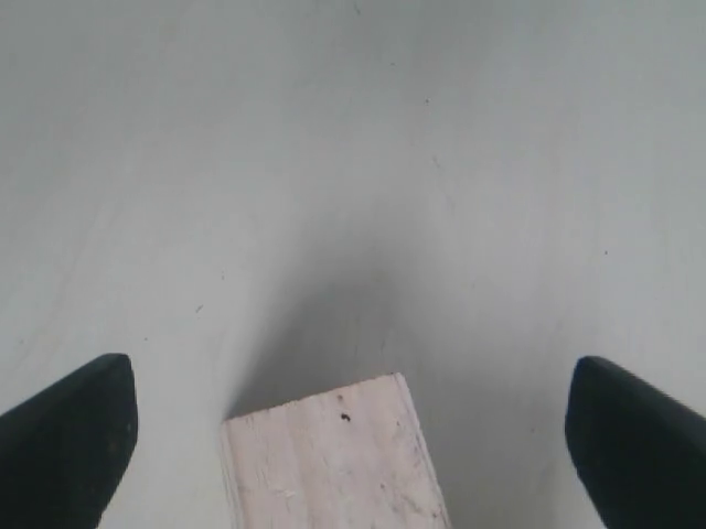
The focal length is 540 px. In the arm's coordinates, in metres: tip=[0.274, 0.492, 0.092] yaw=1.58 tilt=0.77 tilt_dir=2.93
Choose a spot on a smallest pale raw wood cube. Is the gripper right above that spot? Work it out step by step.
Smallest pale raw wood cube: pixel (334, 460)
Where the gripper would land: (307, 411)
Gap right in the picture ≈ 0.009 m
Gap up in the picture ≈ -0.014 m
Picture right, in the arm's axes = (cos(yaw), sin(yaw)) = (cos(1.58), sin(1.58)) = (-0.009, 1.000)
Picture up, in the arm's axes = (-sin(yaw), cos(yaw)) = (-1.000, -0.009)
Move = gap right * picture right + gap up * picture up = 0.009 * (-0.009, 1.000) + (-0.014) * (-1.000, -0.009) = (0.014, 0.009) m
New position = tip + move = (0.274, 0.492) + (0.014, 0.009) = (0.288, 0.501) m
Distance to move = sqrt(0.014^2 + 0.009^2) = 0.017 m
Lined up (within 0.02 m)? 0.017 < 0.02, so yes
